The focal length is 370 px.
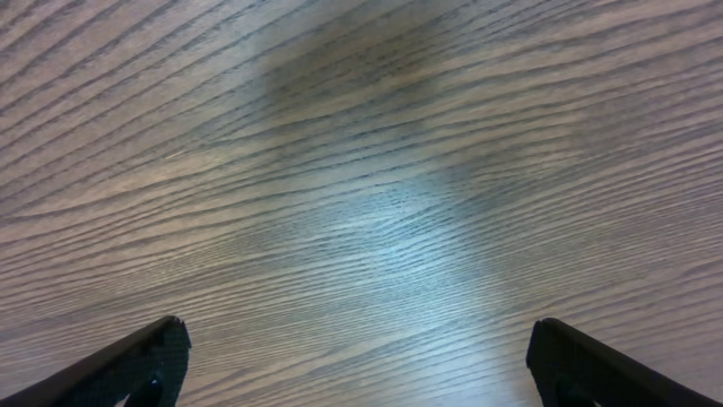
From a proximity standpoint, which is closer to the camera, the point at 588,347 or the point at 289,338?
the point at 588,347

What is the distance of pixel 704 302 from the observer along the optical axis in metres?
0.233

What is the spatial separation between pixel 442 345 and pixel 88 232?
0.238 metres

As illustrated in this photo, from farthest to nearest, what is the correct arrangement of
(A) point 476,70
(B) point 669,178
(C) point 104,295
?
(C) point 104,295, (B) point 669,178, (A) point 476,70

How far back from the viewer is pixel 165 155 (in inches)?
7.48

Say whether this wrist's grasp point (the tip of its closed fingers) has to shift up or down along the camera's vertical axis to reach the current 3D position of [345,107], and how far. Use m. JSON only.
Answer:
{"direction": "up", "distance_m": 0.080}

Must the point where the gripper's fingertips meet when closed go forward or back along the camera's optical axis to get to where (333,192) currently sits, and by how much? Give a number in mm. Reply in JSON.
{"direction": "forward", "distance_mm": 104}

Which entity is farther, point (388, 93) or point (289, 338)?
point (289, 338)

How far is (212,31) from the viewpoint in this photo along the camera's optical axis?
0.160m

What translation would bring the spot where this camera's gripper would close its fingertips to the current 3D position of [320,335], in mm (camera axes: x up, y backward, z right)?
(-58, -159, -26)

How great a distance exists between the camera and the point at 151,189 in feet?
0.656

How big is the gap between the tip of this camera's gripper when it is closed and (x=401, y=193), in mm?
113

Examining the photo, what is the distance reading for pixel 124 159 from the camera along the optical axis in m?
0.192

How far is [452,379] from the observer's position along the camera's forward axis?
275mm

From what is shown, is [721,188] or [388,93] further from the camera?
[721,188]

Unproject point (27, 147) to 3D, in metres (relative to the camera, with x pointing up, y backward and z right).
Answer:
(0.028, -0.189, -0.172)

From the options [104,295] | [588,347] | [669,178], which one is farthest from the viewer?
[104,295]

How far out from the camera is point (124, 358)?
7.0cm

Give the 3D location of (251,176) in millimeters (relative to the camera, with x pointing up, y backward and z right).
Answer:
(13, -195, -57)

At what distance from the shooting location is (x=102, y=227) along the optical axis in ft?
0.699

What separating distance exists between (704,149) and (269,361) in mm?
292

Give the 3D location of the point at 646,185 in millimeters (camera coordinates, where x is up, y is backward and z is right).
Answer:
(8, -193, 153)

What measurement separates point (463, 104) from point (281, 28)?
9.0 cm

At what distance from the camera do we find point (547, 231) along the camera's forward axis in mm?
208

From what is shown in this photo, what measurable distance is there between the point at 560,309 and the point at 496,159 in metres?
0.121

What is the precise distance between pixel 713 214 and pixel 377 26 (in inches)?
8.24

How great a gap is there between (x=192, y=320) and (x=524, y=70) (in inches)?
9.85
